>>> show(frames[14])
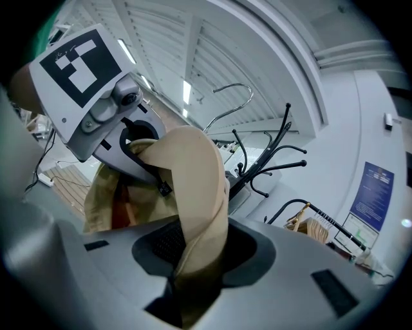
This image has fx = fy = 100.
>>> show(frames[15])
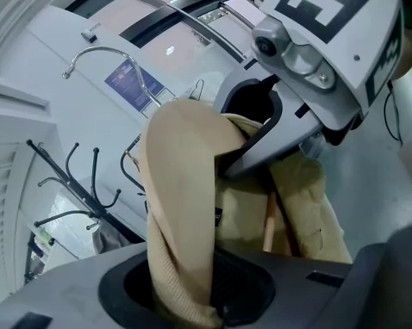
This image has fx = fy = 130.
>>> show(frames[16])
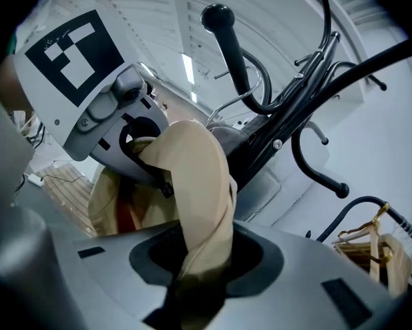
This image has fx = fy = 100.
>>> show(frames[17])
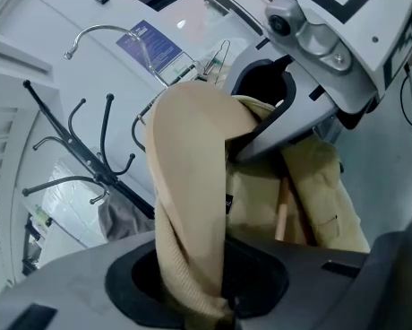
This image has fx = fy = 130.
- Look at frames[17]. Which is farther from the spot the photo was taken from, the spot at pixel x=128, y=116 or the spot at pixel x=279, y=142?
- the spot at pixel x=128, y=116
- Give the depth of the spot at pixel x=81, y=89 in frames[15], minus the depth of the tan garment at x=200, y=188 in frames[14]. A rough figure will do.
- 27 inches
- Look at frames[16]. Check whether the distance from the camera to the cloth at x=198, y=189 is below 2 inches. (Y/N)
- N
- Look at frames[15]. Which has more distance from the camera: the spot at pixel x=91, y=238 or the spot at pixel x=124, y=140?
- the spot at pixel x=124, y=140
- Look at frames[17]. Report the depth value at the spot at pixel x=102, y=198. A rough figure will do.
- about 15 inches
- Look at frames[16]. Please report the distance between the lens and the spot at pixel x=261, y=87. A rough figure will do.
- about 58 inches
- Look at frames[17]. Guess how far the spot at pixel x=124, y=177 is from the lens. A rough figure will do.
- about 32 inches
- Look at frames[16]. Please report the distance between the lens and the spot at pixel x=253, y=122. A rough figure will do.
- about 5 inches
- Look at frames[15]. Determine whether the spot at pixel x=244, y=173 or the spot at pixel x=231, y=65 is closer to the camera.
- the spot at pixel x=244, y=173
